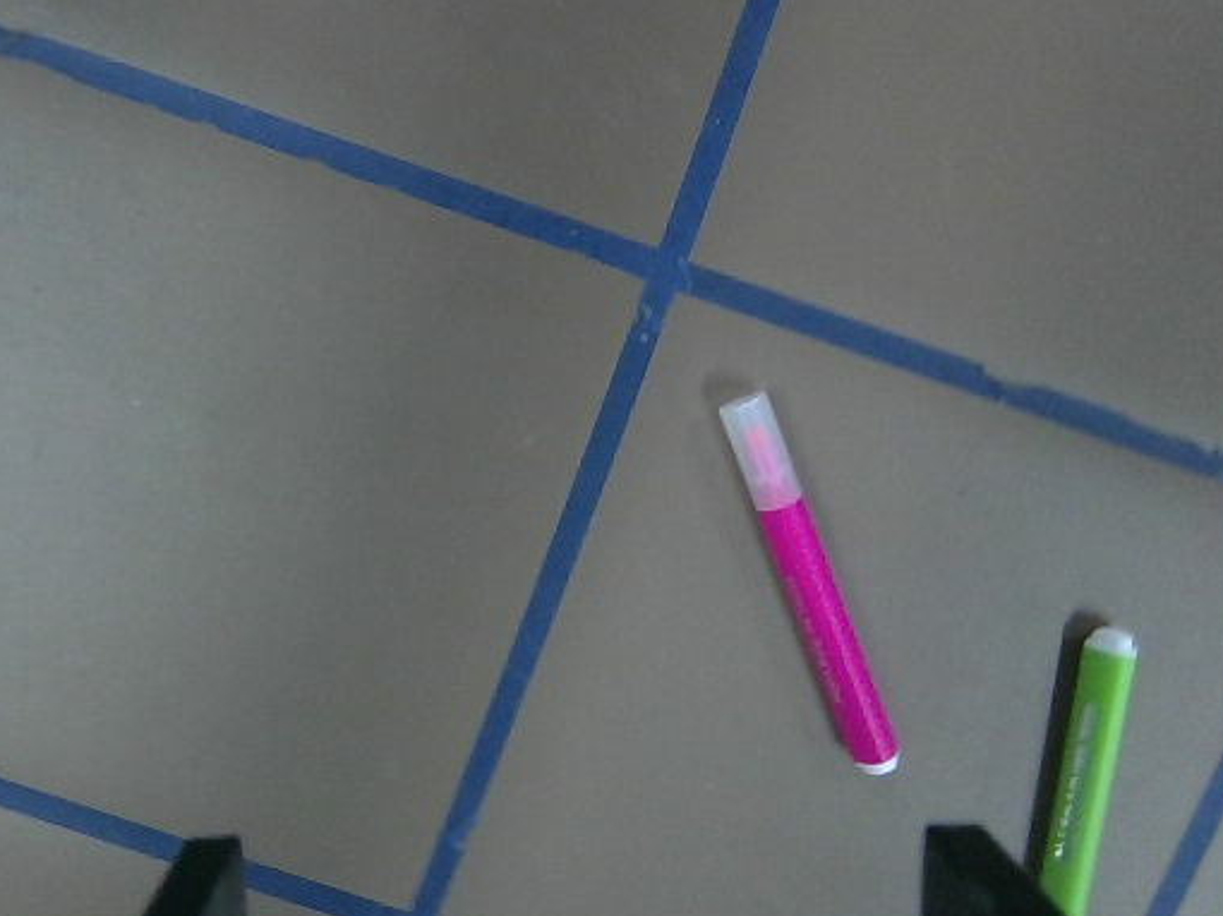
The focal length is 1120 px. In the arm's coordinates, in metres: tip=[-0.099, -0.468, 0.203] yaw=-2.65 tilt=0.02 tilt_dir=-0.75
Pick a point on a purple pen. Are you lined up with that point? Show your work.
Purple pen: pixel (754, 428)
Where the gripper would land: (537, 572)
Offset right in the image ≈ 0.068 m
Offset up in the image ≈ 0.047 m
Image right, in the arm's axes = (cos(yaw), sin(yaw)) = (cos(-2.65), sin(-2.65)) = (-0.882, -0.472)
Image up, in the arm's axes = (-sin(yaw), cos(yaw)) = (0.472, -0.882)
Move = offset right × image right + offset up × image up = 0.068 × (-0.882, -0.472) + 0.047 × (0.472, -0.882) = (-0.038, -0.074) m
Target = tip + move = (-0.099, -0.468) + (-0.038, -0.074) = (-0.137, -0.542) m
Distance to move = √((-0.038)² + (-0.074)²) = 0.083 m
Lined up (within 0.02 m)? 0.083 ≥ 0.02, so no
